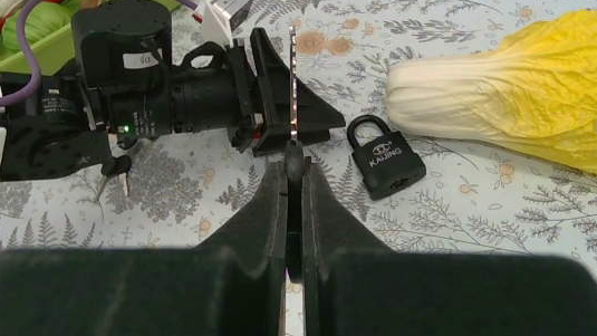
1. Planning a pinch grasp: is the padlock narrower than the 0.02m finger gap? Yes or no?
No
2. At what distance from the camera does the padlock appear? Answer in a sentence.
The camera's distance to the padlock comes out to 0.404m.
